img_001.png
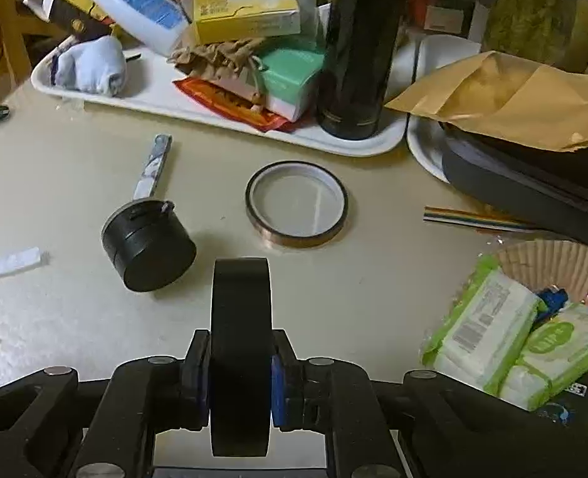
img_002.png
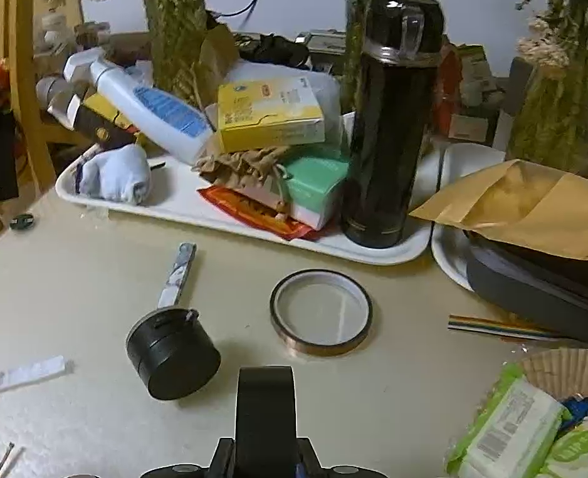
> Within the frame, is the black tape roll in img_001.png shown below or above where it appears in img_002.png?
Above.
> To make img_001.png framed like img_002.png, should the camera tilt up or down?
Up.
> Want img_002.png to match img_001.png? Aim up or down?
Down.
